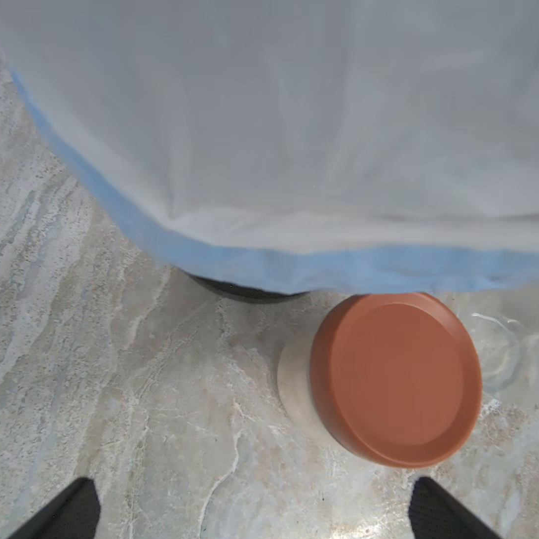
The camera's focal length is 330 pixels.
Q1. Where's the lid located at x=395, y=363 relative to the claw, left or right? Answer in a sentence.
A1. Measured against the claw, the lid located at x=395, y=363 lies right.

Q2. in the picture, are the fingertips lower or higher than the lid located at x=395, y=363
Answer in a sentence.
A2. The fingertips are lower in the picture.

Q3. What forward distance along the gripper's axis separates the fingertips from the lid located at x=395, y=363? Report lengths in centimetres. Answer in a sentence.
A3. The approach depth from the fingertips to the lid located at x=395, y=363 is about 7 cm.

